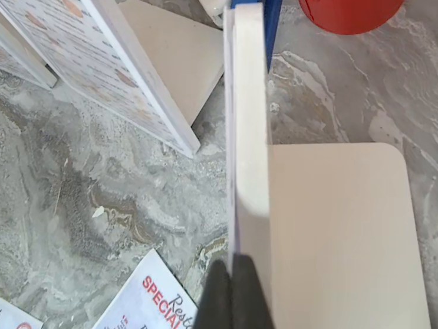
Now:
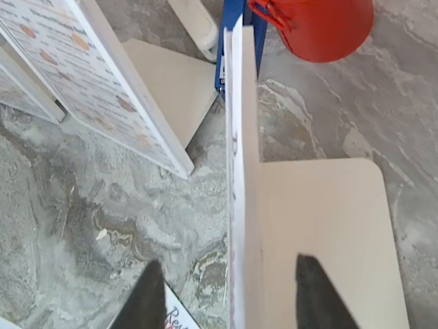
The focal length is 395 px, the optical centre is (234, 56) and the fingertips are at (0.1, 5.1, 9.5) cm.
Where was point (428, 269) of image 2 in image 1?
out of view
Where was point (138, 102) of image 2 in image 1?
[138, 76]
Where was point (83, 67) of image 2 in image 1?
[76, 35]
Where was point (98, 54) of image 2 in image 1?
[93, 23]
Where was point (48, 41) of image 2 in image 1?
[35, 3]
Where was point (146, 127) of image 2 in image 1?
[148, 103]
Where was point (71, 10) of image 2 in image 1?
out of view
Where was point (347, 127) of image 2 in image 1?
[374, 109]
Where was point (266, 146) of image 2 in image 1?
[281, 126]
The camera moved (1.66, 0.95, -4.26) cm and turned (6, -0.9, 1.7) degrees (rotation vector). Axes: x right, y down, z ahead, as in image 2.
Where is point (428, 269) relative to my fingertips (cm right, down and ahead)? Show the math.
Same point in image 1: out of view, so can't triangulate
Estimated depth ≈ 27.7 cm
Right of the camera ≈ 13.7 cm
Down from the camera ≈ 14.0 cm
From the fingertips = (right, down, depth) − fingertips = (13.7, 14.0, 27.7) − (0.1, 5.1, 9.5) = (13.6, 8.9, 18.2) cm
If I closed now, would that point be between the fingertips? no
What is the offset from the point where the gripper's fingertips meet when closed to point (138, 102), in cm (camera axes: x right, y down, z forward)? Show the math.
Same point in image 1: (138, 76)
Lens distortion: small, but non-square pixels can throw off triangulation
Estimated depth ≈ 28.9 cm
Right of the camera ≈ -7.0 cm
Down from the camera ≈ 3.1 cm
From the fingertips = (right, down, depth) − fingertips = (-7.0, 3.1, 28.9) − (0.1, 5.1, 9.5) = (-7.1, -2.0, 19.4) cm
If I closed now, would that point be between the fingertips? no
